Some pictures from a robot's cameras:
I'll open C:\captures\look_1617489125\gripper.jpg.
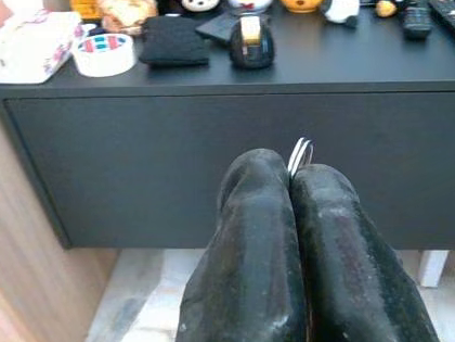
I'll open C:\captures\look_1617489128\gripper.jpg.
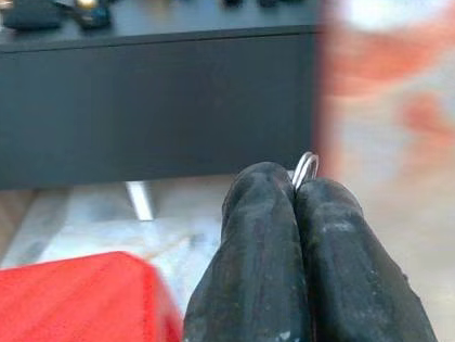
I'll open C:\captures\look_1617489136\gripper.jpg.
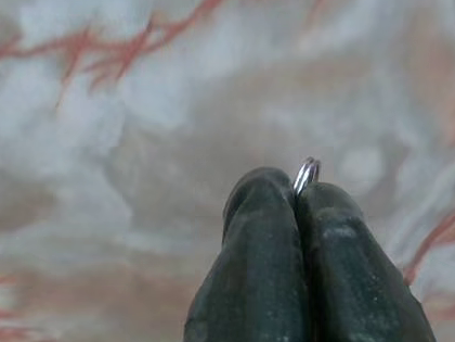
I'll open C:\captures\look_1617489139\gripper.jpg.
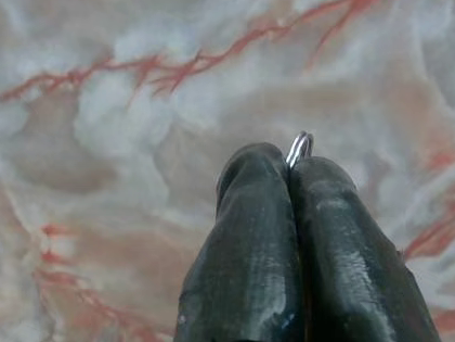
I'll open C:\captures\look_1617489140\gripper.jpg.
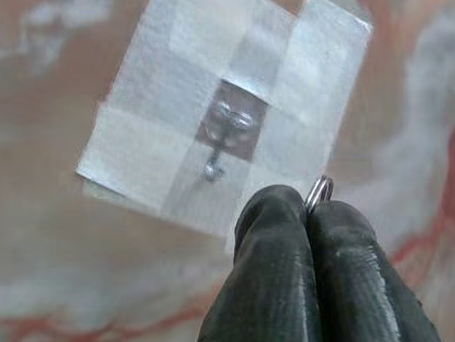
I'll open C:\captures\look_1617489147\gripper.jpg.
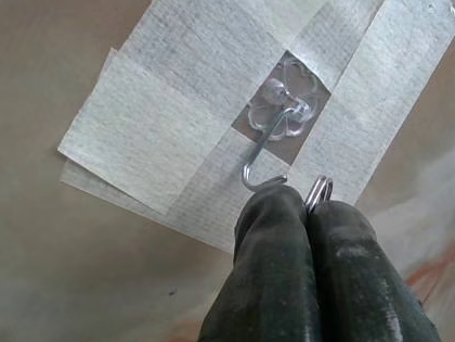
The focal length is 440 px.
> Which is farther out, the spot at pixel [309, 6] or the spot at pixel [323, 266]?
the spot at pixel [309, 6]
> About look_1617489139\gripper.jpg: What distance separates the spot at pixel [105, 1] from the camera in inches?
I'd estimate 9.7 in.
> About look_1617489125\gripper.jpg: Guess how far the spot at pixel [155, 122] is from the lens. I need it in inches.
Estimated at 26.8 in.
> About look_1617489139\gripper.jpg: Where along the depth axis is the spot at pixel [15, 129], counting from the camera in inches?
Close to 11.0 in.
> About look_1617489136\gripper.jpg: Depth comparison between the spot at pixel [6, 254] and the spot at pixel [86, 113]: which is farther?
The spot at pixel [6, 254], it's more distant.
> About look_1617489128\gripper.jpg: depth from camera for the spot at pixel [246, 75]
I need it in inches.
34.6 in from the camera.
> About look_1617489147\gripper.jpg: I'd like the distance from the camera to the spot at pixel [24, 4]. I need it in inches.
The depth is 3.7 in.
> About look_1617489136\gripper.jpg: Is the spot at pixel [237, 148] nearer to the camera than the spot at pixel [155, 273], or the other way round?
Should be the spot at pixel [237, 148].
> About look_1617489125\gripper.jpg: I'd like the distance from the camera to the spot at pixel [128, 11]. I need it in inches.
The depth is 31.2 in.
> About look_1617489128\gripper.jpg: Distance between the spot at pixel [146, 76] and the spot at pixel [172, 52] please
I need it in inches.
approx 2.9 in
